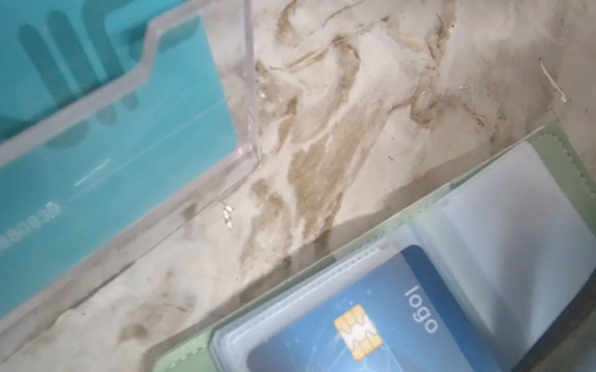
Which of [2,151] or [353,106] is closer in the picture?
[2,151]

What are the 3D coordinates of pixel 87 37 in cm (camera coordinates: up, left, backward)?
(2.5, 4.0, -8.1)

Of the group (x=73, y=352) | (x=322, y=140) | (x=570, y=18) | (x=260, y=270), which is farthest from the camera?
(x=570, y=18)

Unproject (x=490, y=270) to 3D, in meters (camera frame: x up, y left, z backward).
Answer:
(-0.024, -0.056, -0.118)

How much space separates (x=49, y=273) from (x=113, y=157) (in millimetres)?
28

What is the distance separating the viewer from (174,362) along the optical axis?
9.3 centimetres

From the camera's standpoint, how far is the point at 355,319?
9.7 cm

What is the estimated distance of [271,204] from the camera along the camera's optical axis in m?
0.120

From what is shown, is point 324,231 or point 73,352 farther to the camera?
point 324,231

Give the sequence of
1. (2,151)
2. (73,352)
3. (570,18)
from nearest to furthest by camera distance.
1. (2,151)
2. (73,352)
3. (570,18)

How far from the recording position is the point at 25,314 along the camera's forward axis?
3.34 inches

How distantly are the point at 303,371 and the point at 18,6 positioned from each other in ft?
0.284

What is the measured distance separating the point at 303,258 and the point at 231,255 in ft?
0.069

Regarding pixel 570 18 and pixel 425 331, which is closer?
pixel 425 331

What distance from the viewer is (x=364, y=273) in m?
0.103

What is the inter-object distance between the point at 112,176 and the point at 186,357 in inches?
1.72

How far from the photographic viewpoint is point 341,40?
0.152 meters

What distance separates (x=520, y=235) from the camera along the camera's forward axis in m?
0.126

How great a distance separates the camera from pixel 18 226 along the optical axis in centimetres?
7.9

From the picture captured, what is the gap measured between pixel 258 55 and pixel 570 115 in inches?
4.96

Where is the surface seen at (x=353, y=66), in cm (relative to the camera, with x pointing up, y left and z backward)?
(3.6, -1.8, -14.9)

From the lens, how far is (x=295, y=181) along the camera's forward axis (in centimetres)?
12.5

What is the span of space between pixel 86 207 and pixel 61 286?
0.062 ft
